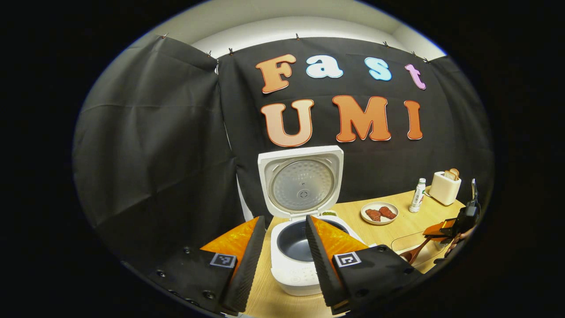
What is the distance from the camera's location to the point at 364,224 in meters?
0.519

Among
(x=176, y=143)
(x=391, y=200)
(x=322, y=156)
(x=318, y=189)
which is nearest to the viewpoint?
(x=322, y=156)

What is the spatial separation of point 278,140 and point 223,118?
46.1cm

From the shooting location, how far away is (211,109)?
78.1 cm

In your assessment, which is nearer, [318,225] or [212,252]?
[212,252]

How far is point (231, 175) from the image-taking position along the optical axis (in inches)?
37.20

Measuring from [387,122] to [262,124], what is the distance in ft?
2.632

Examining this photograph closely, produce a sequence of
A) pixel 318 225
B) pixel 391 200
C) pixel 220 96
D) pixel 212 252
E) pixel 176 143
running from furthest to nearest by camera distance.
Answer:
pixel 220 96, pixel 391 200, pixel 176 143, pixel 318 225, pixel 212 252

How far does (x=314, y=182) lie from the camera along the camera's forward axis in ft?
1.331

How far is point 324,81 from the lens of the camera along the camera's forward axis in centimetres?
70.5

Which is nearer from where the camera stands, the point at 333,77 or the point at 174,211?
the point at 174,211

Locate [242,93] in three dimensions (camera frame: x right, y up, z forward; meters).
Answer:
(-0.290, 0.550, 0.885)

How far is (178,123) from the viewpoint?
50.9cm

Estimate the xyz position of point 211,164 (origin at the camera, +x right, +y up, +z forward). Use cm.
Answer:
(-41.6, -2.9, 75.8)

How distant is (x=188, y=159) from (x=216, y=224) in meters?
0.453

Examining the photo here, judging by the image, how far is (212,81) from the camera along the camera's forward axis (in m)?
0.791

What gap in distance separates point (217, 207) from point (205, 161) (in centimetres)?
31.6

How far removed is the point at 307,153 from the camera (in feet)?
1.157

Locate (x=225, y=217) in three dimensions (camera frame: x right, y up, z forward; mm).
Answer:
(-370, -418, 796)

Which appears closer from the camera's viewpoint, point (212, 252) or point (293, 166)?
point (212, 252)

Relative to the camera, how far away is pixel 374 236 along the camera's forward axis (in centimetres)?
40.9

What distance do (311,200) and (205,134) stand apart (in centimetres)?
69.0

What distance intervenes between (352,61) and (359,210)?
1.030m
